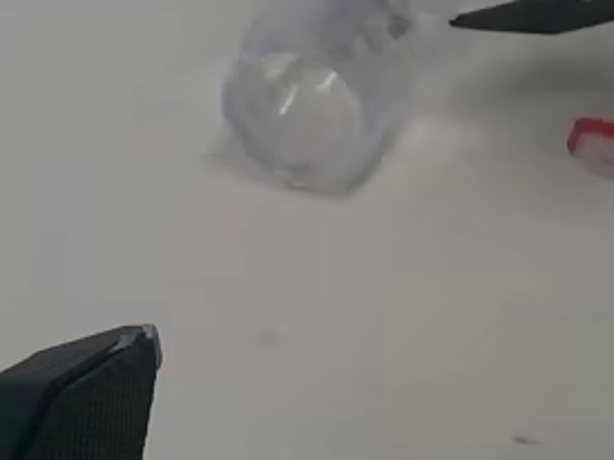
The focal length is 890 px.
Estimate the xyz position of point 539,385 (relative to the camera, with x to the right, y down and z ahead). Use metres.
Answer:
(0.072, 0.048, 0.267)

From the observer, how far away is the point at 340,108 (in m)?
0.33

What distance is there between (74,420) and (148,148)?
0.926 ft

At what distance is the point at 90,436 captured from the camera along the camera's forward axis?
0.269 ft

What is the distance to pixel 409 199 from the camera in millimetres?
336

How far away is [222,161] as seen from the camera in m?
0.35

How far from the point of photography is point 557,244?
1.045 feet

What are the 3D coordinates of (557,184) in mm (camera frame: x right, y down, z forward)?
(99, -18, 344)

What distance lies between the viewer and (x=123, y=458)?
91 millimetres

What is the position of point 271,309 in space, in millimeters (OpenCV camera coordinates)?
(-11, 26, 291)

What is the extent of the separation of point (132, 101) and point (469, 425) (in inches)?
8.00

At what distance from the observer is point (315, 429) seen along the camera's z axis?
254 mm

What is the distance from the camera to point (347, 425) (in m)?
0.26

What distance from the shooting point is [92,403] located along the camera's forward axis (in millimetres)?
84
